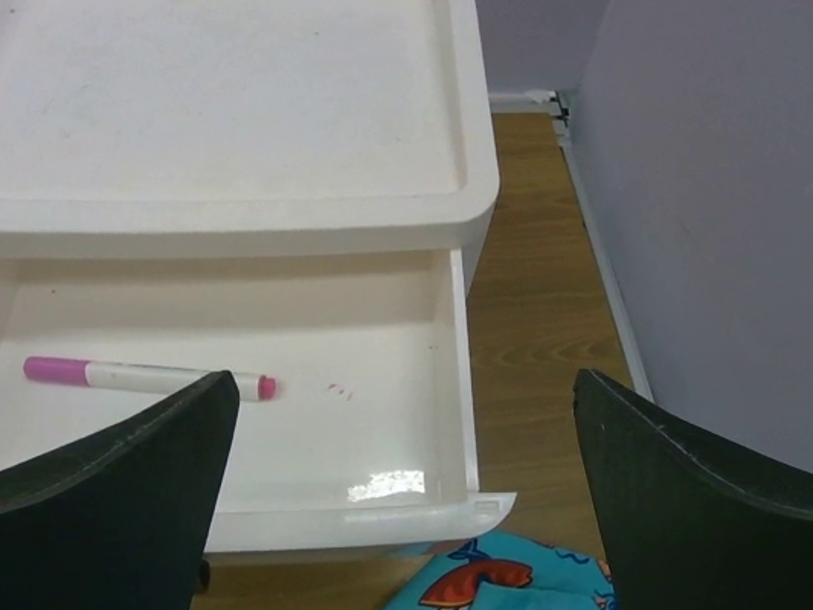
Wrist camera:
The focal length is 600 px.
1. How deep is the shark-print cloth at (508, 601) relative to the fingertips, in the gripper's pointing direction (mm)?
It's 27mm.
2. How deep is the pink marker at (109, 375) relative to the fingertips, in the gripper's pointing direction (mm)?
It's 85mm.
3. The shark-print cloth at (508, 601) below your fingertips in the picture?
Yes.
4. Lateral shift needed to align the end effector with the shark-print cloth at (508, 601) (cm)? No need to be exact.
Probably 6cm right.
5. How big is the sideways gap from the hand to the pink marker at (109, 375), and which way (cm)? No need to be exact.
Close to 15cm left.
